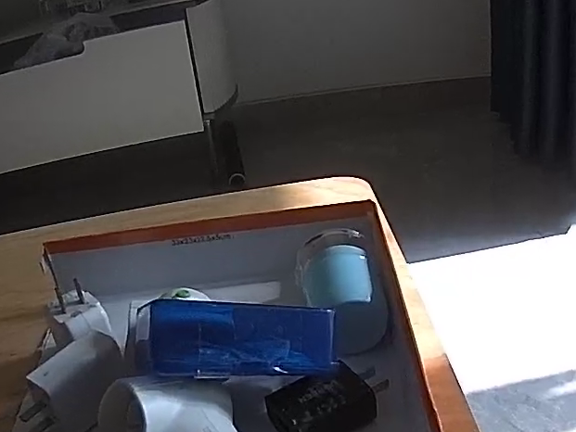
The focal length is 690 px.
> If the items were numbered upward starting from the bottom of the picture, which of the light blue jar or the black charger gets the smaller number?
(A) the black charger (B) the light blue jar
(A)
> Scanning the photo from top to bottom, do you reach the black charger before the light blue jar?
(A) yes (B) no
(B)
